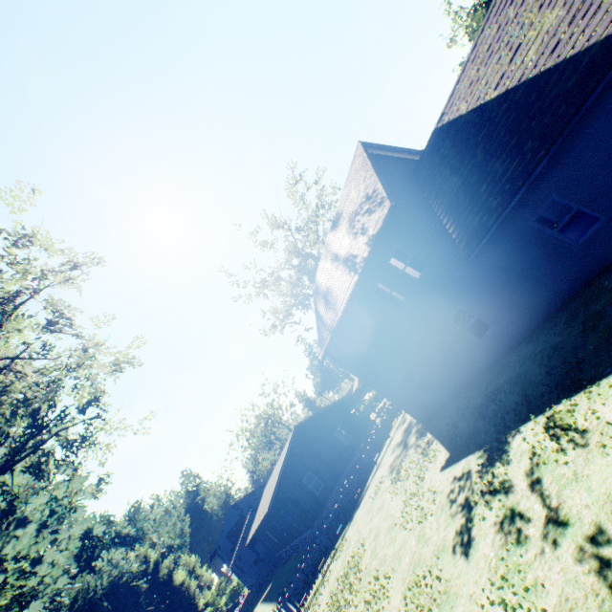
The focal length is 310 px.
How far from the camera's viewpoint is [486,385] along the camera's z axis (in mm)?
12344

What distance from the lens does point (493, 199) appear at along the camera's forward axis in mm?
10430

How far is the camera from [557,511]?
5516 mm

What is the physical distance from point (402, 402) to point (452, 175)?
1215 cm

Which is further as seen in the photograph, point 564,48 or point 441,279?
point 441,279

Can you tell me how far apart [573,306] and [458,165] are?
6731 mm

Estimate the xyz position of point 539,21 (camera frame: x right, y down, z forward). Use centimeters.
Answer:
(716, -872, 938)

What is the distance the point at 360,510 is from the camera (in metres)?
18.3

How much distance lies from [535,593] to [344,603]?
963cm

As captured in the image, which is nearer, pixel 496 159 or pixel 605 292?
pixel 605 292

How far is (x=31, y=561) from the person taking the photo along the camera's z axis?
39.6ft

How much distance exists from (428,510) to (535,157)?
37.7 feet

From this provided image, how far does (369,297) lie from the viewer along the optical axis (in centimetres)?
1534

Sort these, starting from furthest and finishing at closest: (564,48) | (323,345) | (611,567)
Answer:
1. (323,345)
2. (564,48)
3. (611,567)

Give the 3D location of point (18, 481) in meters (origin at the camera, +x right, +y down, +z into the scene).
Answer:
(-11.31, 6.90, 12.04)

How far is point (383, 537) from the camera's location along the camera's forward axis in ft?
40.1

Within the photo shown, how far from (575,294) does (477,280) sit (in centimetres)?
292

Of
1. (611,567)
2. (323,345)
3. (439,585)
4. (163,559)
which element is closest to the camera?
(611,567)

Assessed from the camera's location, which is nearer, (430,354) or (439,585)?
(439,585)

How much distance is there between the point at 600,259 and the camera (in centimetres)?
945

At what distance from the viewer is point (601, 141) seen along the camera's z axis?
8.19 m

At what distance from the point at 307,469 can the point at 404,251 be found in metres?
21.1

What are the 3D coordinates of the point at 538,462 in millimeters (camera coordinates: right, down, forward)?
(5121, 3439, 6730)
